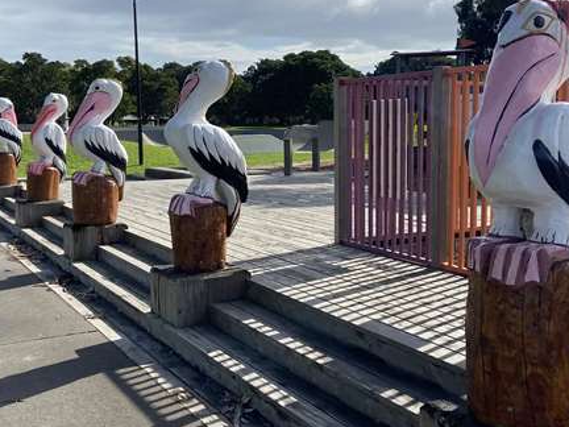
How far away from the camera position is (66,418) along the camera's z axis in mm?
4406

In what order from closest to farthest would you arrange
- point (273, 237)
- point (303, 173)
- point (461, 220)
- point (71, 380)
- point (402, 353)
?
1. point (402, 353)
2. point (71, 380)
3. point (461, 220)
4. point (273, 237)
5. point (303, 173)

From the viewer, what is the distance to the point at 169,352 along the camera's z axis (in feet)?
18.3

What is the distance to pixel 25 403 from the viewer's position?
4.65 m

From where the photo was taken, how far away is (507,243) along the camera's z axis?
2.63 metres

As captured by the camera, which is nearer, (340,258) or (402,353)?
(402,353)

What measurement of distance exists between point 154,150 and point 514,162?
81.0 feet

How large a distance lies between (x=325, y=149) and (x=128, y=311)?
19345 mm

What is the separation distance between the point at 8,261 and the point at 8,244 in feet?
4.43

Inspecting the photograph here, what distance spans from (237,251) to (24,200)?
6035 mm

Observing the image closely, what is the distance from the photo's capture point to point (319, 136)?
2008 centimetres

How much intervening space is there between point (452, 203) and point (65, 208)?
22.4ft

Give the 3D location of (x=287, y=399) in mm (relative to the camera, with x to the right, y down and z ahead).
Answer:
(20, 1056, 4143)

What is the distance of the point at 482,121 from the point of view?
268cm

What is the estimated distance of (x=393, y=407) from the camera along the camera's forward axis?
3.62 m

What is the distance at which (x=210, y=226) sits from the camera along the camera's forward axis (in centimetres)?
576

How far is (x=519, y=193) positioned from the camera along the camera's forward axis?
101 inches

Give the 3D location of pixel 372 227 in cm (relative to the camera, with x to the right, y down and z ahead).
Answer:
(88, 14, 723)

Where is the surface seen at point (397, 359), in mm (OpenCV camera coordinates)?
(632, 814, 4064)

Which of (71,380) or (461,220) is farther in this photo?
(461,220)

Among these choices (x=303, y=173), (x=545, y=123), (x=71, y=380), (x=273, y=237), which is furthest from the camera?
(x=303, y=173)

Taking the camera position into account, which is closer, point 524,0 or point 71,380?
point 524,0

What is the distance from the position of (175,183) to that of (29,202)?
5627 mm
